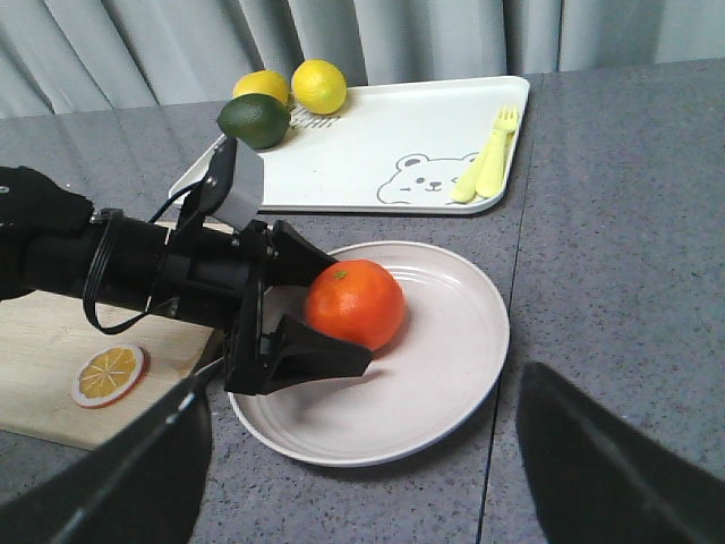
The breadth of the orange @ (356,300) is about 6.8 centimetres.
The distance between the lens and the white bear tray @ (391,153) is 61.3 centimetres.
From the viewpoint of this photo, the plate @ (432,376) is 37.0 centimetres away.
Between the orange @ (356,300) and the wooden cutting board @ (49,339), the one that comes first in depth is the orange.
